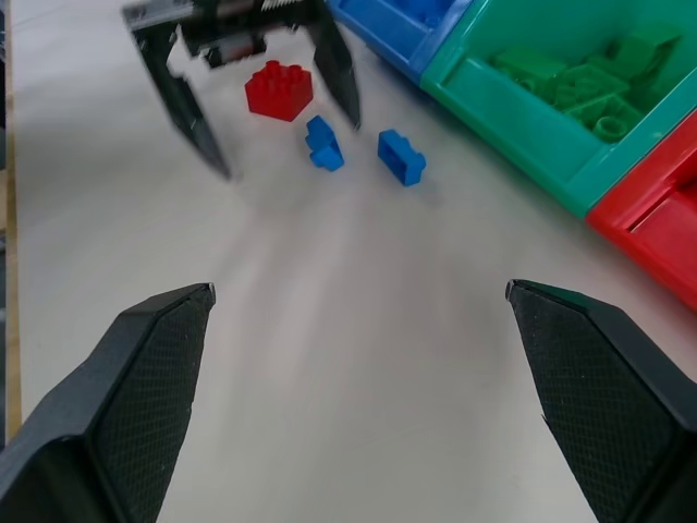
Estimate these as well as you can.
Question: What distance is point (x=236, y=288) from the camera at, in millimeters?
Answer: About 187 millimeters.

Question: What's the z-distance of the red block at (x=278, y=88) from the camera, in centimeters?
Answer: It's roughly 25.4 centimeters from the lens.

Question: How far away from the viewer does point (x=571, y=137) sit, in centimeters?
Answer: The depth is 18.3 centimeters.

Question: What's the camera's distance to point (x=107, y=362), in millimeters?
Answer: Looks like 63 millimeters.

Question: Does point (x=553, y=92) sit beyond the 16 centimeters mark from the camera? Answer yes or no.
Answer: Yes.

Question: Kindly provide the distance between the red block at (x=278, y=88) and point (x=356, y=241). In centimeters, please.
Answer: Around 11.5 centimeters.

